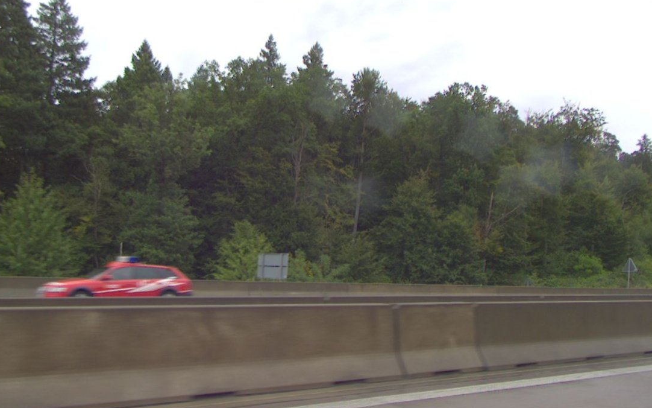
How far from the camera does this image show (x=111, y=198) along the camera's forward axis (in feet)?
168

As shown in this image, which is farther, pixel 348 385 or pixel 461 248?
pixel 461 248

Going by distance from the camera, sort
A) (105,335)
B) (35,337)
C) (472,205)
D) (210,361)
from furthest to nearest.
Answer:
(472,205) > (210,361) > (105,335) > (35,337)

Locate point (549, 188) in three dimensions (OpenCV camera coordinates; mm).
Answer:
(29248, -1753, 84736)

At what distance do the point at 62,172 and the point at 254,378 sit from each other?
58.0m

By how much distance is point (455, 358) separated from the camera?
904cm

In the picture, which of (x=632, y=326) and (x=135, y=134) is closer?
(x=632, y=326)

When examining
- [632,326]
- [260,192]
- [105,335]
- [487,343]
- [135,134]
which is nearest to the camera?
[105,335]

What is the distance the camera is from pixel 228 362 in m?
6.77

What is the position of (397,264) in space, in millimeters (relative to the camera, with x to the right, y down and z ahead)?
(8901, 7528, 77779)

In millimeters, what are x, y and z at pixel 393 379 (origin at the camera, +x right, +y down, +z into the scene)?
(916, 2307, 8194)

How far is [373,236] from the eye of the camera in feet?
241

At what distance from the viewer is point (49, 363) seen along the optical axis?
17.9 feet

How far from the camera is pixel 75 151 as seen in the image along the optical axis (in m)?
54.5

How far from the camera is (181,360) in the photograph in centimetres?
637

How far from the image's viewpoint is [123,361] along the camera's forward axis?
5990mm

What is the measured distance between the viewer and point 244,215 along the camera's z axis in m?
61.4

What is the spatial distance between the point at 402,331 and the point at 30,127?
53.6m

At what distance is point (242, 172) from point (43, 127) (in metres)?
20.8

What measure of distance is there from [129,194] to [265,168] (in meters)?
14.8

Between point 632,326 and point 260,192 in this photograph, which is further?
point 260,192

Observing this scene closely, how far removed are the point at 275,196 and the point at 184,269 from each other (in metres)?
45.1

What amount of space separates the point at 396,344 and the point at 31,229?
28344 millimetres
